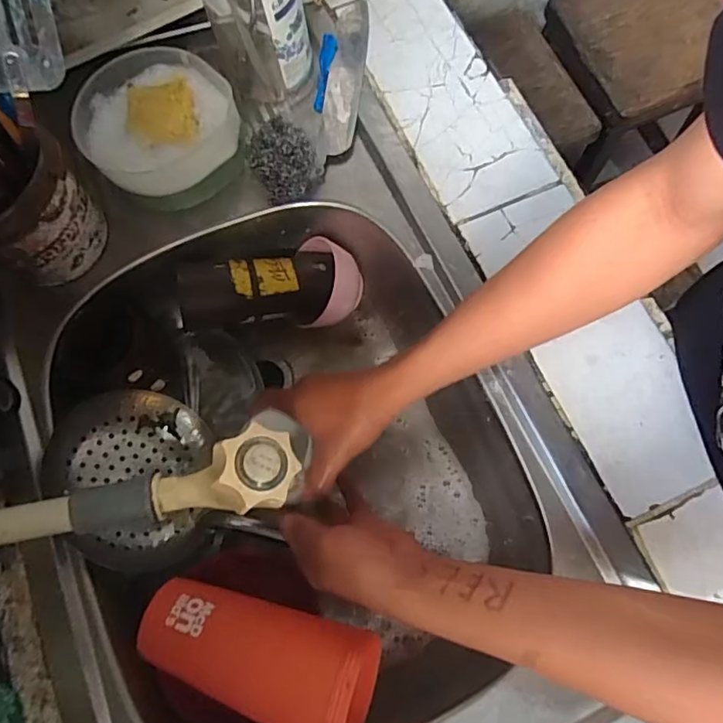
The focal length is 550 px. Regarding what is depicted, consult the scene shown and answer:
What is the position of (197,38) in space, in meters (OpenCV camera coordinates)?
(-0.184, -0.362, 0.604)

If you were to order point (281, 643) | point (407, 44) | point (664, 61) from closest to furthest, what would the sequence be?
point (281, 643) < point (407, 44) < point (664, 61)

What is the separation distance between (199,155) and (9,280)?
222 millimetres

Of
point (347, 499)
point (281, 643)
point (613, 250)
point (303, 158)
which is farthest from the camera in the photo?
point (303, 158)

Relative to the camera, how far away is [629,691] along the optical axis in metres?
0.313

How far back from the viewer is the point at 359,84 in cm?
58.2

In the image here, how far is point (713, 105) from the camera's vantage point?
0.900 feet

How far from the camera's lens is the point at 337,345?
24.70 inches

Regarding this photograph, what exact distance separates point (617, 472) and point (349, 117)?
0.426 m

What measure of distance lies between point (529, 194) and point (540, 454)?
25.3 centimetres

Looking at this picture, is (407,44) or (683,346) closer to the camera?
(683,346)

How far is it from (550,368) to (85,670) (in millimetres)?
456

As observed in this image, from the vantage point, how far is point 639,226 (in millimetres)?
339

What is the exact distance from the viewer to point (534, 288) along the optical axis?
1.235ft

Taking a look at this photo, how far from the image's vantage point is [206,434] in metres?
0.562

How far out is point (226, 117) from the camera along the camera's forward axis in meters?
0.526

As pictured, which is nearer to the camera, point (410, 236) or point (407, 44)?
point (410, 236)

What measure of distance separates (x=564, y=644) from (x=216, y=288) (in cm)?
41.9

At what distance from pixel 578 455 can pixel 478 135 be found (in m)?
0.327

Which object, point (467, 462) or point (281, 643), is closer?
point (281, 643)

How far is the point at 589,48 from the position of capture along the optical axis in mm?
1007

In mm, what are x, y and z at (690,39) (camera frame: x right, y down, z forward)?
(587, -574, 977)

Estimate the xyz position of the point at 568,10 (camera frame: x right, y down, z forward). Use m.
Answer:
(0.385, -0.653, 1.013)
